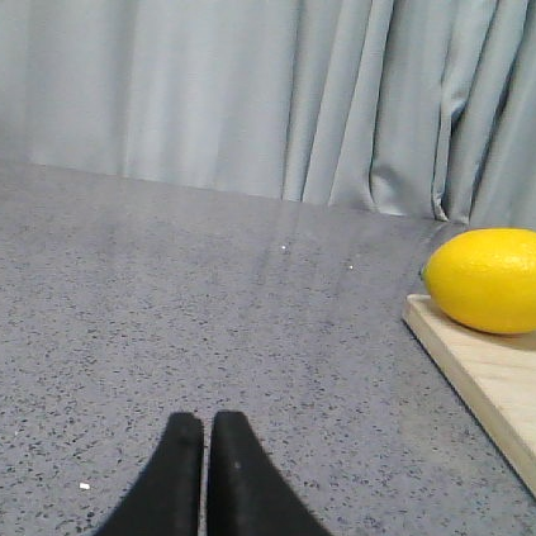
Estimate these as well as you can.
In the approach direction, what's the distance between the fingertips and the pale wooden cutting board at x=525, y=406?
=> 6.8in
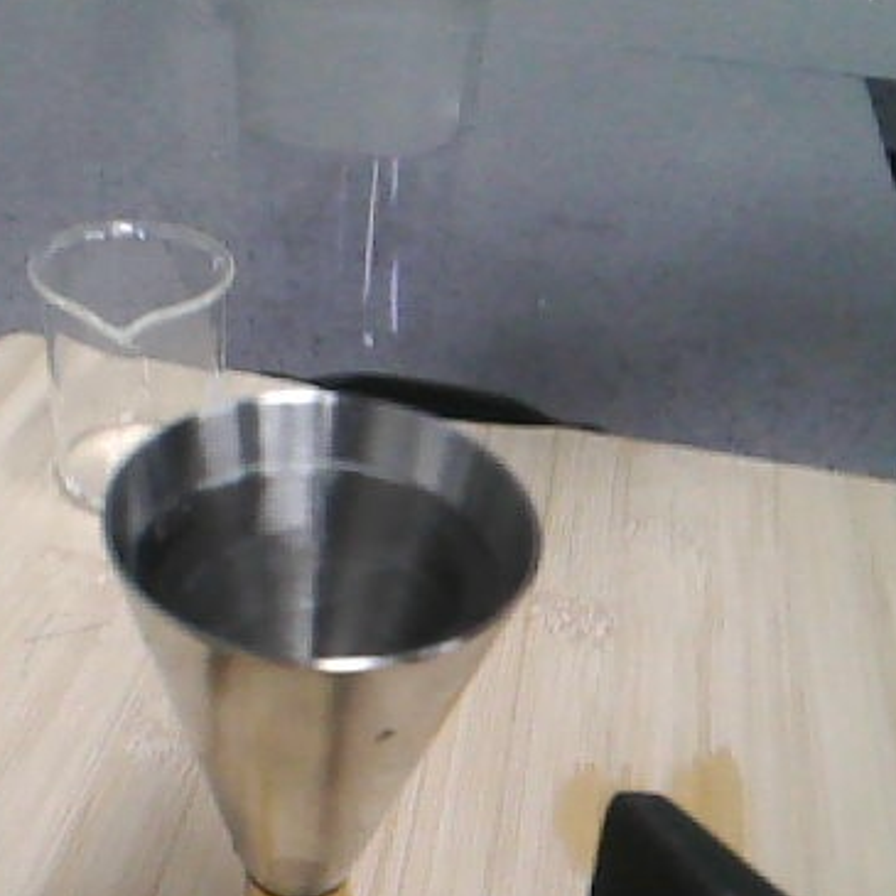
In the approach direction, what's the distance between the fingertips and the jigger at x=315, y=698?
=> 0.3in
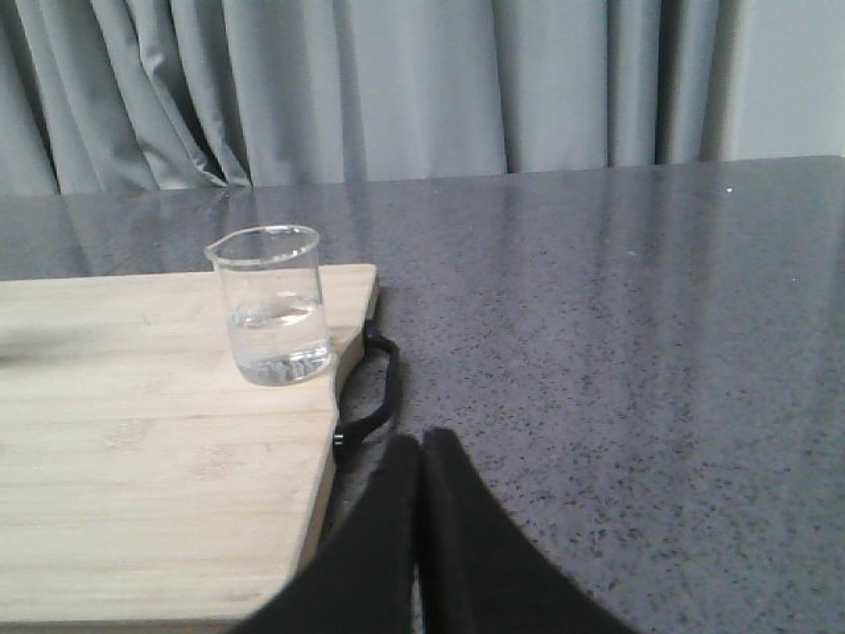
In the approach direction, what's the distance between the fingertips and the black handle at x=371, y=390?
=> 7.2in
